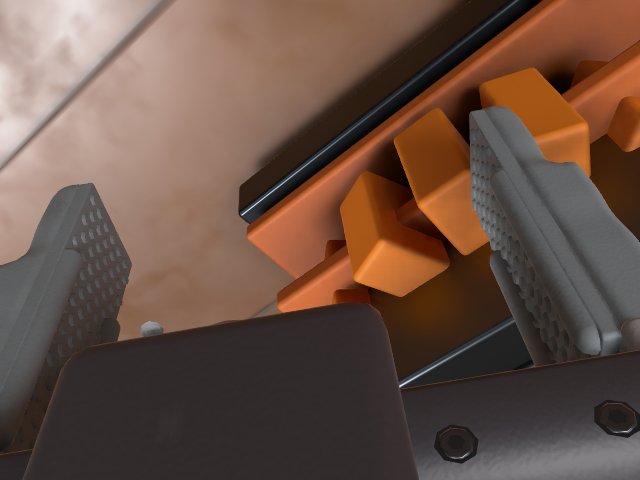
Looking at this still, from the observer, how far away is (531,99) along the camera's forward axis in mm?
169

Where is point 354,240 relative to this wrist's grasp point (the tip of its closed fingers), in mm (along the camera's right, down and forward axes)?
(19, 13, 30)

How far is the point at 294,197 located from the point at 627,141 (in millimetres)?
110

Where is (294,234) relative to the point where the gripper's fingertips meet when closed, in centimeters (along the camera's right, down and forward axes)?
(-0.2, 1.0, 7.1)

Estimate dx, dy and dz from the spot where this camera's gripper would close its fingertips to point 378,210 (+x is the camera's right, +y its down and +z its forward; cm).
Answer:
(2.6, 0.4, 2.5)

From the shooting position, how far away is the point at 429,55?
0.212 meters

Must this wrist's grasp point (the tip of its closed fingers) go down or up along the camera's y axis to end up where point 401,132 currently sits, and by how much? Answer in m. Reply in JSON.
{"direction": "up", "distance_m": 0.022}

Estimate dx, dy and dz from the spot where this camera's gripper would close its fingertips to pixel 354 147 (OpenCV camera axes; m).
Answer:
(0.020, -0.020, 0.056)

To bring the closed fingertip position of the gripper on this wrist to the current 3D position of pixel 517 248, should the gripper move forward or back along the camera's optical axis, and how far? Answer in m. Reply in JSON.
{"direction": "back", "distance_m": 0.035}

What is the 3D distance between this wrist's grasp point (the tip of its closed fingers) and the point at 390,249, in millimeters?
35

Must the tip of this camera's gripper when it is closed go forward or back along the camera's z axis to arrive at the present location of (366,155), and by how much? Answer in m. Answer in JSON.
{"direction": "forward", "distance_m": 0.053}

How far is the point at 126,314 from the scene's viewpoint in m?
0.311

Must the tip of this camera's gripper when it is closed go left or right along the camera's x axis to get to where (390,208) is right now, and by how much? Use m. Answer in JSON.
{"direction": "right", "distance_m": 0.030}

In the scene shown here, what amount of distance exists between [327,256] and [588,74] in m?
0.101

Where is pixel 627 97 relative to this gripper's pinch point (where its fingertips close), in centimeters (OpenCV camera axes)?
(9.1, -2.6, 0.4)

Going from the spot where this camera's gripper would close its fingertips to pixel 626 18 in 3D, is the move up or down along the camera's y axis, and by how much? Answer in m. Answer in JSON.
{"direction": "up", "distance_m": 0.057}

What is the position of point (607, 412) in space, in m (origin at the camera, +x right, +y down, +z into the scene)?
(0.032, 0.019, 0.066)

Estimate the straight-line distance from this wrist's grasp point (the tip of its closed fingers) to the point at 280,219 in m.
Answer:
0.067

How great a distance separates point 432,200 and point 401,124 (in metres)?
0.050

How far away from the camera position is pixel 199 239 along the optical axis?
28.6cm
